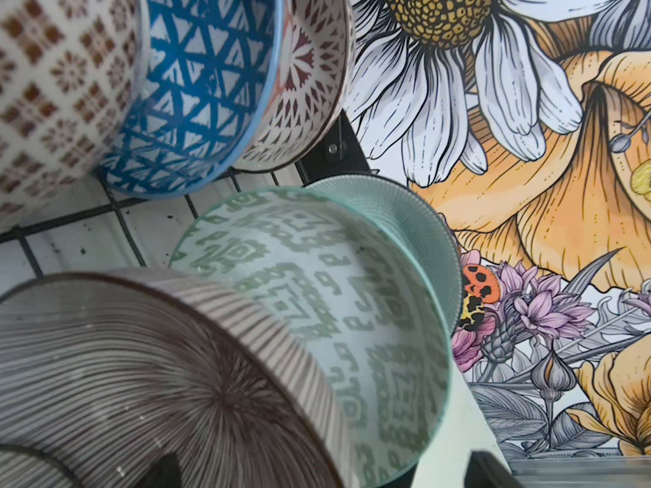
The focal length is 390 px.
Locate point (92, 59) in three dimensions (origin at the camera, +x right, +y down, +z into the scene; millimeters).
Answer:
(-48, -36, 82)

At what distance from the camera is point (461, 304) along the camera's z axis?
19.8cm

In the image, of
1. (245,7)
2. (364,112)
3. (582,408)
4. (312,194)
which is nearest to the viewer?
(312,194)

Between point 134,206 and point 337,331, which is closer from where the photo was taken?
point 134,206

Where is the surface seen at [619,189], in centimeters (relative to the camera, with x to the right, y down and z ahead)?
(26.7, -4.6, 35.5)

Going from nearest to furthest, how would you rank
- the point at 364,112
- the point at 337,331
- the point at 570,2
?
the point at 337,331 → the point at 570,2 → the point at 364,112

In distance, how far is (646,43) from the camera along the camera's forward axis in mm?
305

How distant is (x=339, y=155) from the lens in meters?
0.258

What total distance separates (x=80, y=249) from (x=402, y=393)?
0.137 meters

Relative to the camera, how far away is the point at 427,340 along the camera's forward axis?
0.143m

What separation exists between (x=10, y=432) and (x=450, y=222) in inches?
15.65

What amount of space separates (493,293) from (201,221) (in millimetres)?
387

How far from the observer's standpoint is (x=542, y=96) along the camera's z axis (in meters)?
0.345

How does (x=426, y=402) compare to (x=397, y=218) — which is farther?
(x=397, y=218)

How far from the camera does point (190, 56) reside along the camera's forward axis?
0.607ft

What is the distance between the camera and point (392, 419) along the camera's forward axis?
161 mm

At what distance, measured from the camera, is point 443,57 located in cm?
36.0

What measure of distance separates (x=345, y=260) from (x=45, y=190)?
0.119m

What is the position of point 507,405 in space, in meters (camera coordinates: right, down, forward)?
(0.242, 0.202, 0.513)

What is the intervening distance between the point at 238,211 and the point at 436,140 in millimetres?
296

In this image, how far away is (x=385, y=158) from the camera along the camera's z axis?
42.5 centimetres

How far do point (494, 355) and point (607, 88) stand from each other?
0.300 meters
